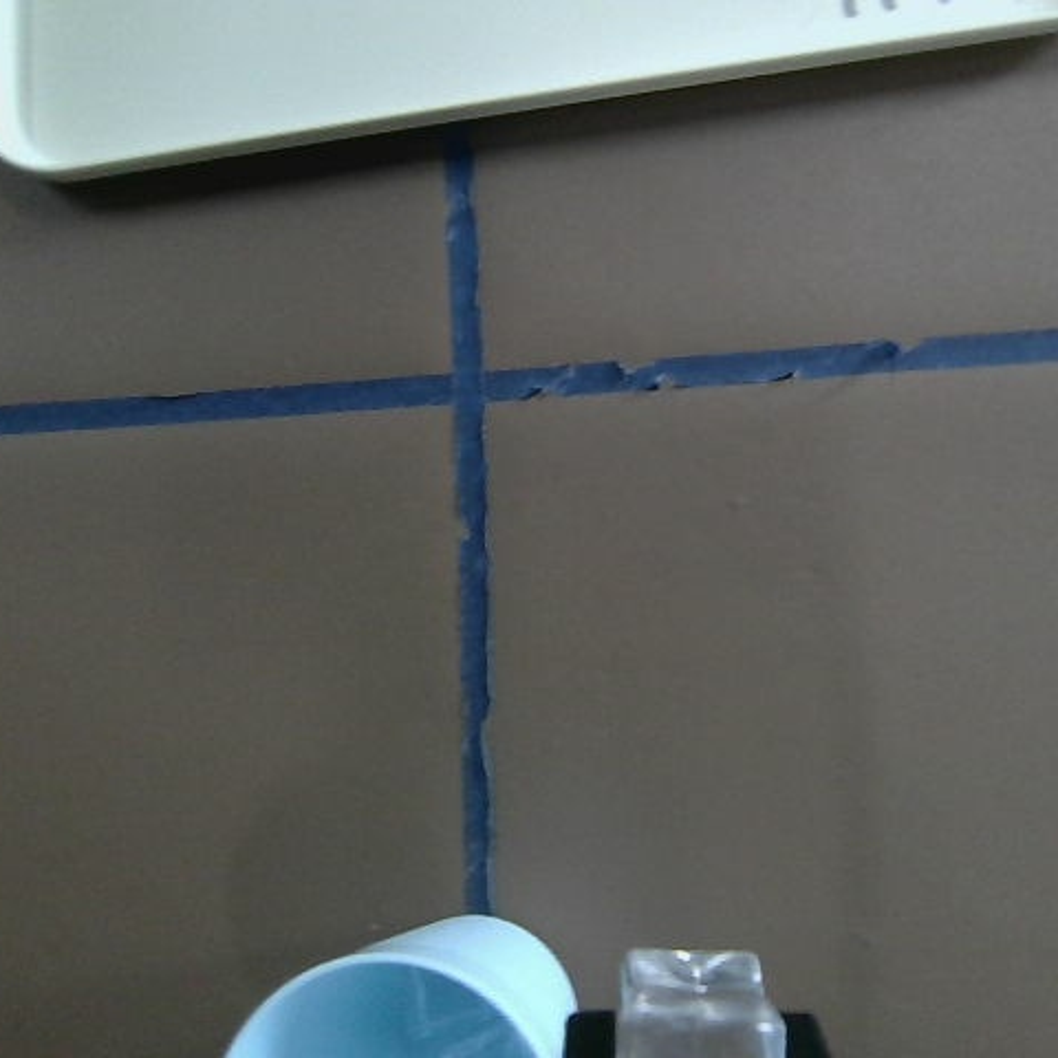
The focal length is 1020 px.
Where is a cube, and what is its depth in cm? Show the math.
Pixel: (693, 995)
Edges: (620, 1003), (772, 1003)
Span in the image = 772 − 620 = 152 px
Actual span ≈ 2.2 cm
Depth = focal length × actual span ÷ span in the image = 1020 × 2.2 ÷ 152 = 14.8 cm
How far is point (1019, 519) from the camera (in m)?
0.292
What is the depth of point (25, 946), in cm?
30.7
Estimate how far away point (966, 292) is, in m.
0.303
